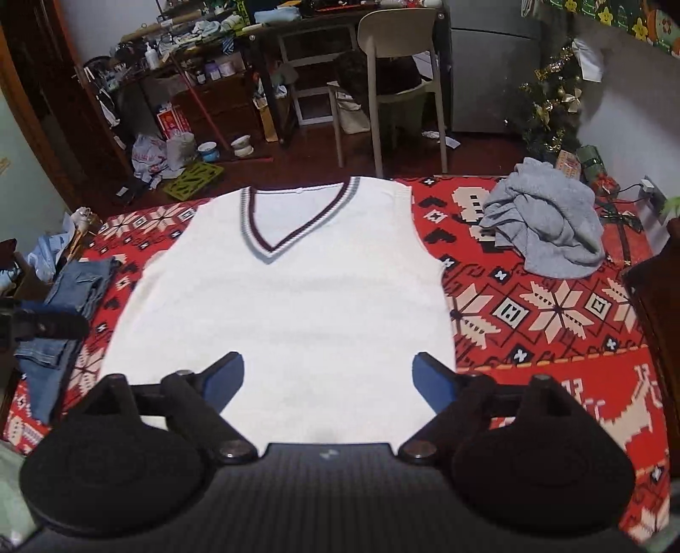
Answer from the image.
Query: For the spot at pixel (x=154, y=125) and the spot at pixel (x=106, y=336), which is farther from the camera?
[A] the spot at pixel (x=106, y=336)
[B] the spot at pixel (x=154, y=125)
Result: B
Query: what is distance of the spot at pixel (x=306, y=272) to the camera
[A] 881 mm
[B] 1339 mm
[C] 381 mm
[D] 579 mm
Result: C
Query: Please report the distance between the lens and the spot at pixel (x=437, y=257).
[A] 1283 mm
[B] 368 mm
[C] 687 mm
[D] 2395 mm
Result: B
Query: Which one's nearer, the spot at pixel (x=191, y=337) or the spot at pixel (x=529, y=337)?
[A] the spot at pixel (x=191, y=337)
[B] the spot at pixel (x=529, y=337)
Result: B
